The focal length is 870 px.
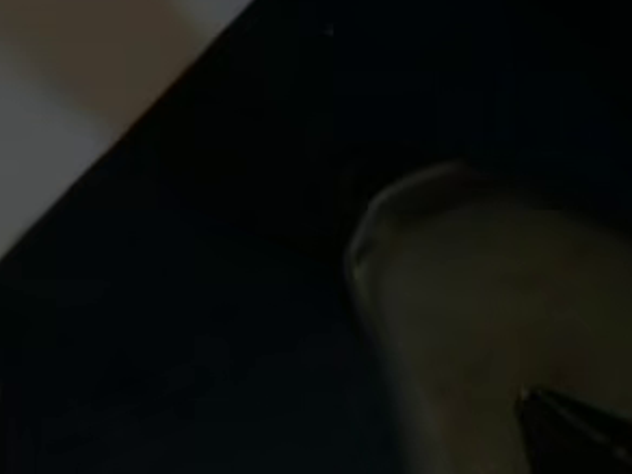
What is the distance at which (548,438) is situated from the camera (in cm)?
10.6

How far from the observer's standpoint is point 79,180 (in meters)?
0.43

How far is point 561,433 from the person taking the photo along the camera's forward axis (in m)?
0.10

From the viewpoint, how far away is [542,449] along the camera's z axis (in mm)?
107
